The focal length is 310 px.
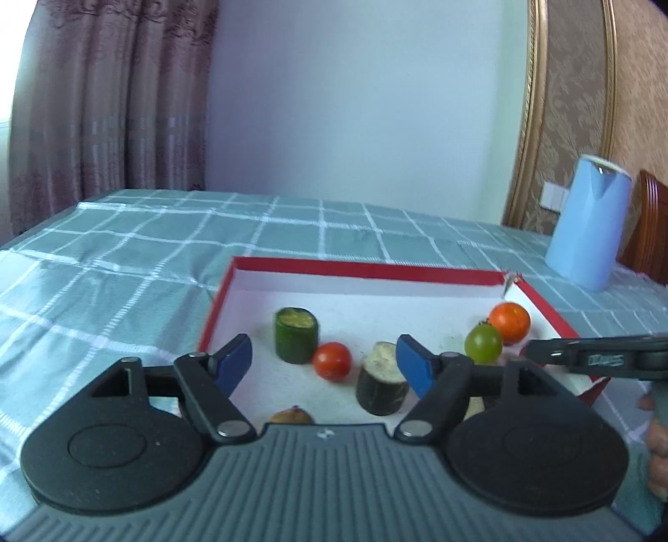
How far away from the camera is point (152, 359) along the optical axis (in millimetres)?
193

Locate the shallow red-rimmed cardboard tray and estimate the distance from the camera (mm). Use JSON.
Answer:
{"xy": [355, 269], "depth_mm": 305}

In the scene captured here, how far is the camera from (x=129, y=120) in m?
0.777

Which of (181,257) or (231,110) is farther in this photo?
(231,110)

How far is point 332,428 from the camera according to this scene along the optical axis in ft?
0.203

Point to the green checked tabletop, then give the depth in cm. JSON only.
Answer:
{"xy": [125, 259], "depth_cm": 31.7}

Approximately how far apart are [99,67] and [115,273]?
715 millimetres

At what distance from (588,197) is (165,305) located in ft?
2.111

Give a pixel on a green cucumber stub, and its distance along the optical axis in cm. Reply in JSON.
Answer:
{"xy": [295, 336], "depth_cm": 20.6}

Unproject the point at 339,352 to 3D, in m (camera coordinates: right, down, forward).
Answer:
(0.009, 0.058, 0.199)

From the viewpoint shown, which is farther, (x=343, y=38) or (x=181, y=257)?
(x=343, y=38)

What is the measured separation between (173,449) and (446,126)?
45.80 inches

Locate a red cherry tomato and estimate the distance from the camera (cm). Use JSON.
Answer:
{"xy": [332, 361], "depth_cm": 19.5}

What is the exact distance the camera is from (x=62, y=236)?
0.346 metres

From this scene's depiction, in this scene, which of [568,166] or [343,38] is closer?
[568,166]

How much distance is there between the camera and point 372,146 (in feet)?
3.522

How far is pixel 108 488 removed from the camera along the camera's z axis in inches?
1.35

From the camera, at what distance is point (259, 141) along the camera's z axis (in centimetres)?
116.1

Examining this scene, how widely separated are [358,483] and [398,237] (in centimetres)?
46.4

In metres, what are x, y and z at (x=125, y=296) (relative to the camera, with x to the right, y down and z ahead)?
(-0.192, 0.030, 0.254)

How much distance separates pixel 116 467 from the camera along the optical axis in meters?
0.040
